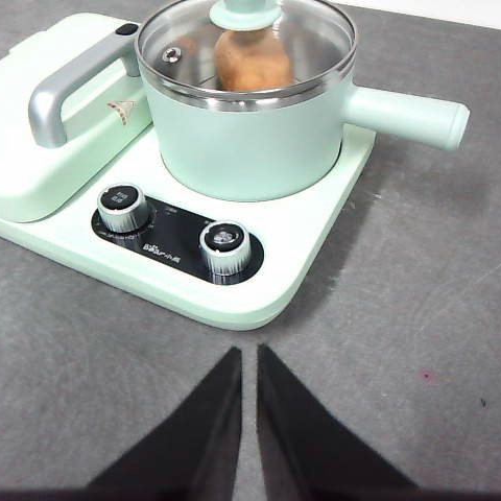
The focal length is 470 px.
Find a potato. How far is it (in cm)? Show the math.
Pixel: (252, 62)
Endpoints: (215, 63), (288, 56)
Apparent size = √((288 − 215)² + (63 − 56)²) = 73 px
Actual size ≈ 5.4 cm
Depth = focal length × actual size / apparent size = 470 × 5.4 / 73 = 34.8 cm
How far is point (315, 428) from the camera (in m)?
0.081
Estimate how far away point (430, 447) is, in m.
0.289
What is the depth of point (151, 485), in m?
0.067
